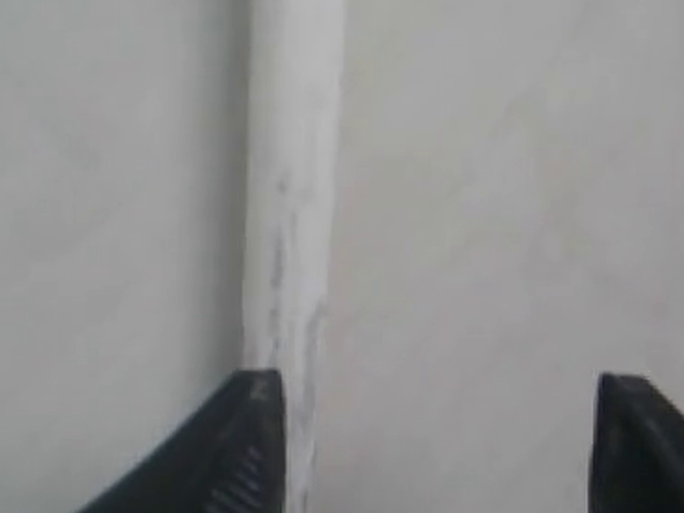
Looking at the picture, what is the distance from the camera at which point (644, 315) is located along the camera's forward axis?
0.154 m

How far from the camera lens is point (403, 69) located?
0.144m

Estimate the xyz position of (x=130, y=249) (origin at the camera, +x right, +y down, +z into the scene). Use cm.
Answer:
(-3.5, -0.1, 15.9)

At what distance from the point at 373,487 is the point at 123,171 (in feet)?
0.235

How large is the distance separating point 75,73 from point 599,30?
8.4cm

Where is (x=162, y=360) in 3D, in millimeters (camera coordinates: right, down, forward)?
(-31, 18, 165)

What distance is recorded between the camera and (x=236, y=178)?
6.02 inches

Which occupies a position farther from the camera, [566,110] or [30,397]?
[30,397]

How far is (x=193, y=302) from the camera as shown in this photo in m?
0.161

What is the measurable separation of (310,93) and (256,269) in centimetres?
3.0

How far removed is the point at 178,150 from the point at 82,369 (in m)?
0.044

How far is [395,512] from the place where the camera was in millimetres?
171

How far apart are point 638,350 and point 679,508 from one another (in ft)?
0.247

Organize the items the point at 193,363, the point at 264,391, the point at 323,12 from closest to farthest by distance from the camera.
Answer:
the point at 264,391, the point at 323,12, the point at 193,363

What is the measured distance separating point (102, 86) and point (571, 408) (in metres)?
0.096

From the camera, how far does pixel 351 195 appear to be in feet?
0.499

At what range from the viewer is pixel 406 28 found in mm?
142

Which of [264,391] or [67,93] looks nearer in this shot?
[264,391]

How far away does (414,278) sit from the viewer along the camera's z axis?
0.512 feet

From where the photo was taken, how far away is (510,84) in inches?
5.64

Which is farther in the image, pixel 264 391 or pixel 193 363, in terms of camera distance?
pixel 193 363

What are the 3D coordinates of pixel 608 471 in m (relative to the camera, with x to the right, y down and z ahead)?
(0.032, 0.026, 0.109)

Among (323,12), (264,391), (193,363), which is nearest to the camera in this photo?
(264,391)
